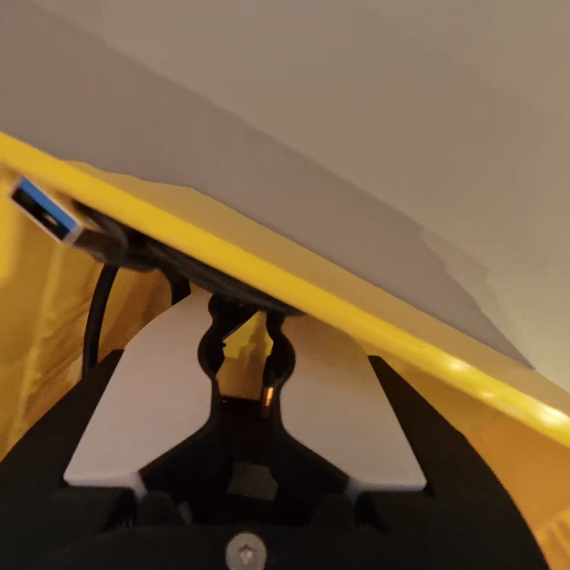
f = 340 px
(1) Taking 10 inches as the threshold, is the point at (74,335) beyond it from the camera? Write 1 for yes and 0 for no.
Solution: 0
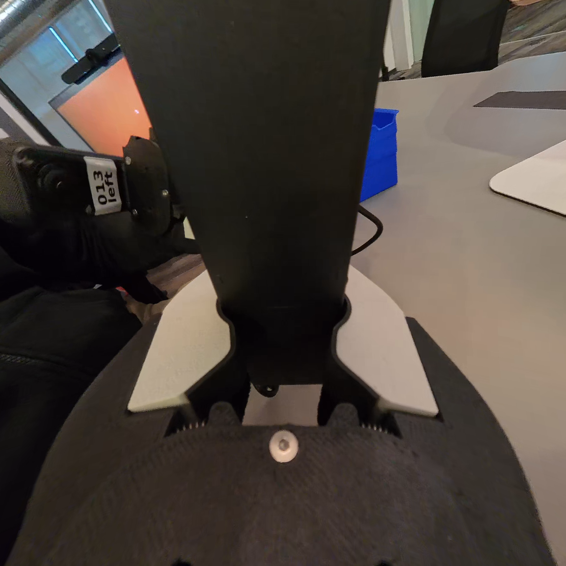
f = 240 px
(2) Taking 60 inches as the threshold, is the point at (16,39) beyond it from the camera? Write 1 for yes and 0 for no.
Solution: 1
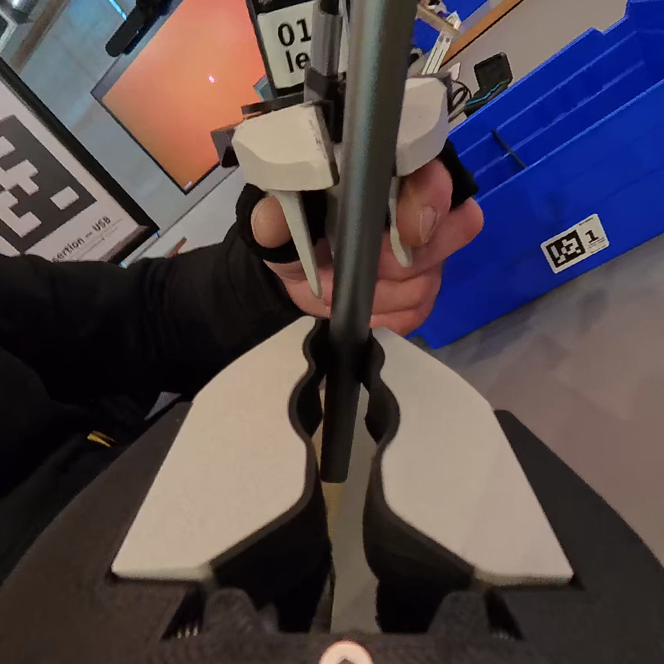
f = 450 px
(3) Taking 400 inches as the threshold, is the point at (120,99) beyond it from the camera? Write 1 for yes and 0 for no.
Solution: 0
